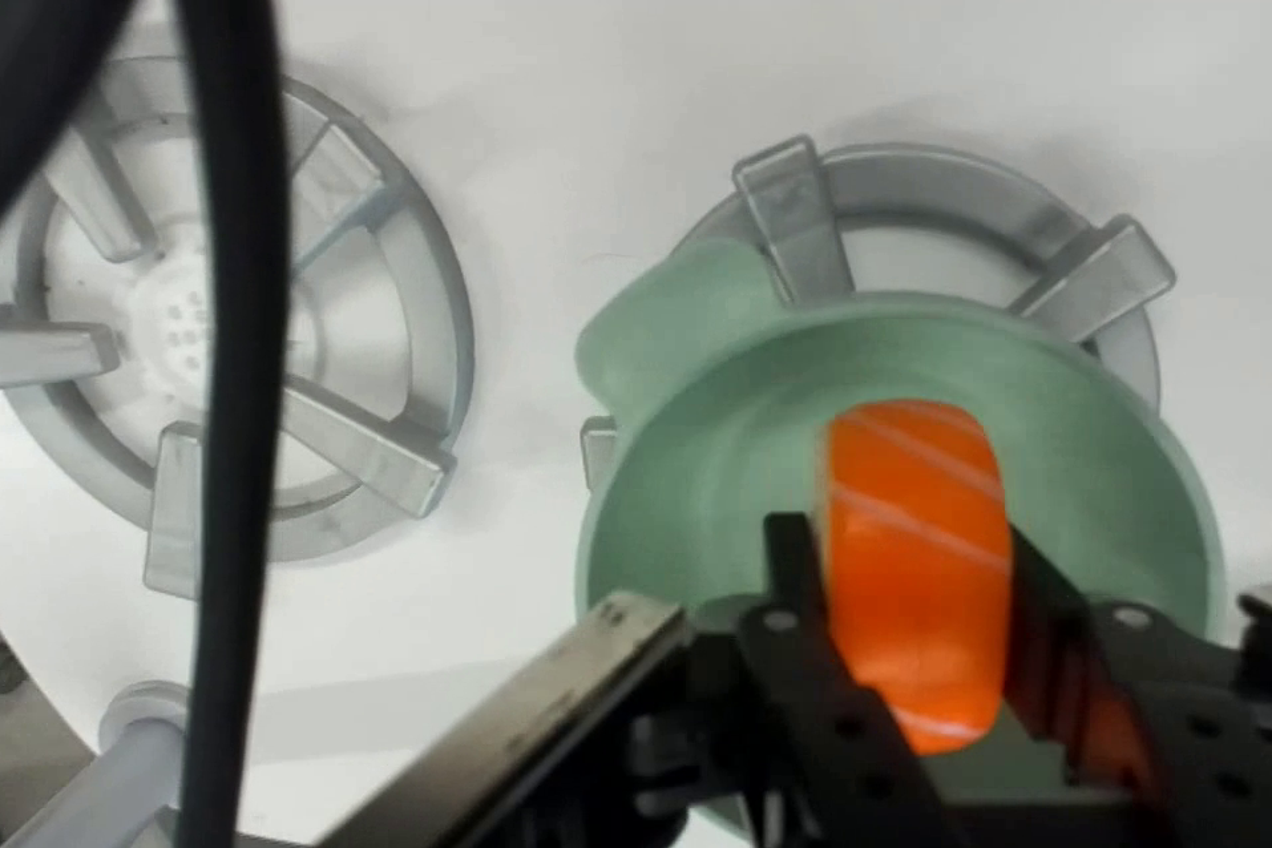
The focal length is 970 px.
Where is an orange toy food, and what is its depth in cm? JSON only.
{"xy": [915, 500], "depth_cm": 14.8}
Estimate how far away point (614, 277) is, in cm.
24.2
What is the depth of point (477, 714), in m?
0.105
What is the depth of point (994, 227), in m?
0.217
